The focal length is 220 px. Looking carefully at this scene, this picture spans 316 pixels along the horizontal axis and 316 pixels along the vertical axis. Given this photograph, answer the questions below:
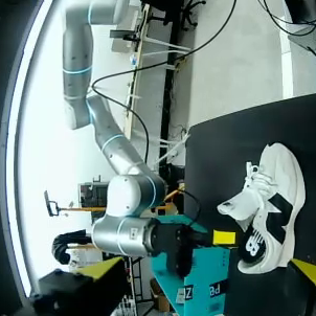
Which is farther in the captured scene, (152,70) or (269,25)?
(152,70)

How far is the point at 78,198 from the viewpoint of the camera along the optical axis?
3206mm

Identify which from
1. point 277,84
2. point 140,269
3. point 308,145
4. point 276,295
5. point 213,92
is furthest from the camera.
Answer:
point 140,269

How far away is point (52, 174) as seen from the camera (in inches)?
122.19

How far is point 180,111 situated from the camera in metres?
3.20

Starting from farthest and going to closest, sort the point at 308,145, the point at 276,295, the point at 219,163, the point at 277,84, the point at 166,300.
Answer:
the point at 166,300
the point at 277,84
the point at 219,163
the point at 276,295
the point at 308,145

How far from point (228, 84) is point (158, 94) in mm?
1802

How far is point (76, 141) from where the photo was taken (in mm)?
3209

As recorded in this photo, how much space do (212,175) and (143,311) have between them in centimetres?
357.1

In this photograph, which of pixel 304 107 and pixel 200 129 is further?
pixel 200 129

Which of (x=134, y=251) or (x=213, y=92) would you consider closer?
(x=134, y=251)

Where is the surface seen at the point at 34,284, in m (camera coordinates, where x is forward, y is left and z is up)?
(2.957, 2.327, -2.045)

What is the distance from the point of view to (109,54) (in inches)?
133.84

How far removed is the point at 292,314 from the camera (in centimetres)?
34.4

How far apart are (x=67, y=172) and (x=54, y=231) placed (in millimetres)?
967

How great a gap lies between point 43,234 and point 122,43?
330.4 cm

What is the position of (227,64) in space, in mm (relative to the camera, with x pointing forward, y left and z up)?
(2047, -665, 984)

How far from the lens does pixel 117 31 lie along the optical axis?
9.278 feet

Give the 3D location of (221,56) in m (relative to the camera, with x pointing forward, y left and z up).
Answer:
(2.182, -0.638, 1.133)

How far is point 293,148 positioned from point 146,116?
3.28 metres

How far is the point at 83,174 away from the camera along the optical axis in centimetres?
323.1

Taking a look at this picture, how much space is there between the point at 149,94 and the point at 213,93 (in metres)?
1.54

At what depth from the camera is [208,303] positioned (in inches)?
23.48
